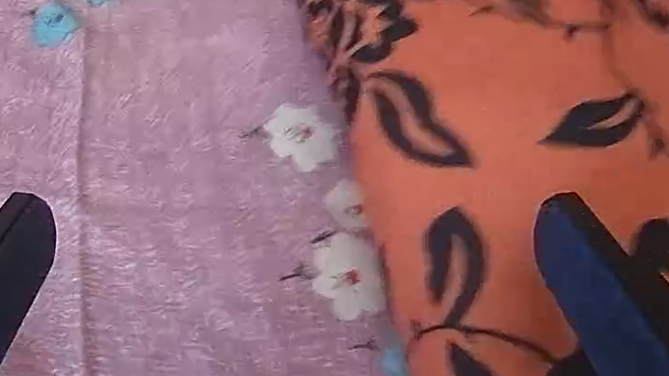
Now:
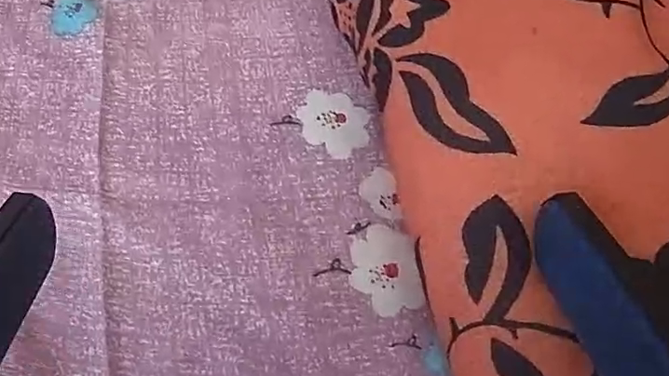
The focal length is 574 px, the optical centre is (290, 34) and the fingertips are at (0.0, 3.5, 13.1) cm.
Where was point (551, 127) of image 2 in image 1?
[512, 144]
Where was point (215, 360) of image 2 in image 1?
[185, 358]
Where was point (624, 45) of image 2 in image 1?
[586, 69]
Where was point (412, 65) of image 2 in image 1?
[380, 82]
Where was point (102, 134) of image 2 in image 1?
[80, 141]
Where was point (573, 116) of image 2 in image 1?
[533, 136]
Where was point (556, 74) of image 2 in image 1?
[519, 95]
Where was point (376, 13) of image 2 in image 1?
[348, 31]
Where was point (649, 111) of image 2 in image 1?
[606, 134]
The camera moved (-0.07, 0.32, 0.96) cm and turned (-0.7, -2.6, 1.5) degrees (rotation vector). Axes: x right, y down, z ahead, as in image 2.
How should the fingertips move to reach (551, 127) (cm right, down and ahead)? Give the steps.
Match in image 1: (512, 144)
Lens distortion: too large to triangulate
Depth by eye ≈ 11.9 cm
Right of the camera ≈ 5.9 cm
Down from the camera ≈ 2.1 cm
From the fingertips = (right, down, depth) - fingertips = (5.9, 2.1, 11.9) - (0.0, 3.5, 13.1) = (5.9, -1.4, -1.2) cm
Between the fingers? no
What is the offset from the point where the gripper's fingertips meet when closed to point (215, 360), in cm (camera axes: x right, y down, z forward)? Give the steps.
Match in image 1: (185, 358)
Lens distortion: too large to triangulate
Depth by eye ≈ 13.0 cm
Right of the camera ≈ -1.9 cm
Down from the camera ≈ 8.4 cm
From the fingertips = (right, down, depth) - fingertips = (-1.9, 8.4, 13.0) - (0.0, 3.5, 13.1) = (-1.9, 4.9, -0.1) cm
Between the fingers? no
